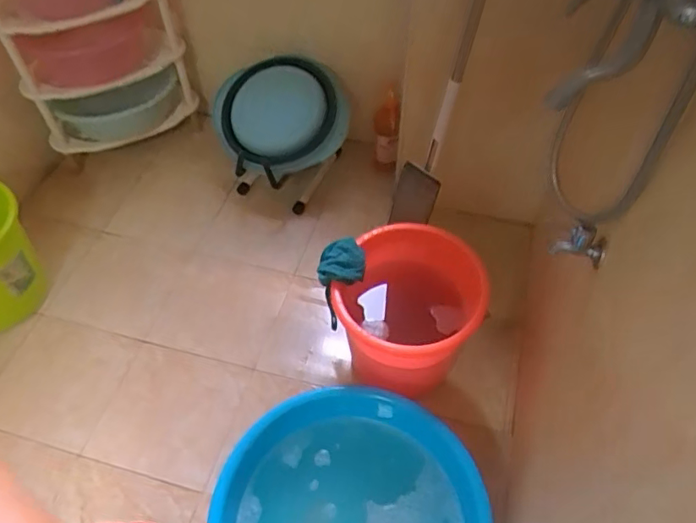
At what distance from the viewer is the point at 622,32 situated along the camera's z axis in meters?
0.771

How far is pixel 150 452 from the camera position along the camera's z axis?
4.051ft

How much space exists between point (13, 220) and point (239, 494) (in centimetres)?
83.9

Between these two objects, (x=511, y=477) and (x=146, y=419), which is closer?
(x=511, y=477)

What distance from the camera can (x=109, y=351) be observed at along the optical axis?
1.389m

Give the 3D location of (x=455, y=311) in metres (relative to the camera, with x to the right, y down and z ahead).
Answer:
(0.230, 0.106, 1.188)

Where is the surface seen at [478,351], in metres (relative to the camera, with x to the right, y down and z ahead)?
(0.342, 0.237, 1.455)

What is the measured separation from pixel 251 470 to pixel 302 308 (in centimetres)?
47.9

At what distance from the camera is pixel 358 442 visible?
43.87 inches

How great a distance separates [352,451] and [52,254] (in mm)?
1045

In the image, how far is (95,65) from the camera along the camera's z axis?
5.038ft

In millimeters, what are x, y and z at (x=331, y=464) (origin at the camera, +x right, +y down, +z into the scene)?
(-32, 408, 1110)

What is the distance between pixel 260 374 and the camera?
1.327m

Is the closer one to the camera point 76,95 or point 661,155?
point 661,155

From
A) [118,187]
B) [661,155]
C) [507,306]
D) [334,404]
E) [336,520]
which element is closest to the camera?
[661,155]

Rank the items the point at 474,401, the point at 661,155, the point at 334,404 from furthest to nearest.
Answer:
the point at 474,401
the point at 334,404
the point at 661,155

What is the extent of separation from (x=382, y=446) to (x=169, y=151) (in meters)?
1.166

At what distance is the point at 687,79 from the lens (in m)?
0.589

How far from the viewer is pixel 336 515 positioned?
1048 millimetres

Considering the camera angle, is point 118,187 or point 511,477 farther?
point 118,187

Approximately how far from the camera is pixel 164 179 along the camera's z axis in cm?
171.6

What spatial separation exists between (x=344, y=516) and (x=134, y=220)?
105.5 centimetres

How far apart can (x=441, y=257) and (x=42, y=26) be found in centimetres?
118.4
